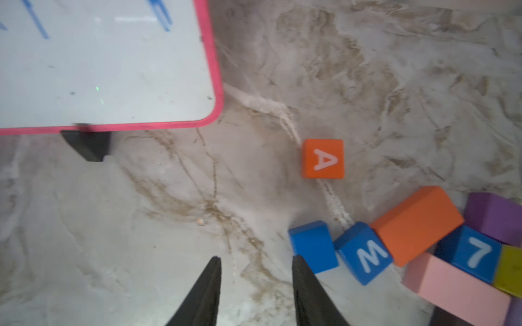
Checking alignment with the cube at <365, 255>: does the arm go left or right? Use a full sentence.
Horizontally, the cube at <365, 255> is offset from the gripper to the right.
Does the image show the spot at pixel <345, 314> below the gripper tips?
Yes.
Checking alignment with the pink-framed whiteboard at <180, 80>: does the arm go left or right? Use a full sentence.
Horizontally, the pink-framed whiteboard at <180, 80> is offset from the gripper to the left.
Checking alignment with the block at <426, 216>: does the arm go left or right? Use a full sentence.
Horizontally, the block at <426, 216> is offset from the gripper to the right.
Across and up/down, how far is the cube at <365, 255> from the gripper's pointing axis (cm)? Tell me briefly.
The gripper should go 7.8 cm right and 2.9 cm down.
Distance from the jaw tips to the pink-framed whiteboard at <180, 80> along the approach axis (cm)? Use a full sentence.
Along where the gripper points, the separation between its tips and the pink-framed whiteboard at <180, 80> is 6.0 cm.
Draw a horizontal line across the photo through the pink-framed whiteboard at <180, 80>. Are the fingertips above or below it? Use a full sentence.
In the photo, the fingertips are below the pink-framed whiteboard at <180, 80>.
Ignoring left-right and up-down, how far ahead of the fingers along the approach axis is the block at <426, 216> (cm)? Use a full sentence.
To be level with the block at <426, 216>, the gripper must still advance 4.4 cm.
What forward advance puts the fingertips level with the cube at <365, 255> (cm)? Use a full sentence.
The cube at <365, 255> lies ahead of the gripper tips, along the gripper axis, by 2.9 cm.
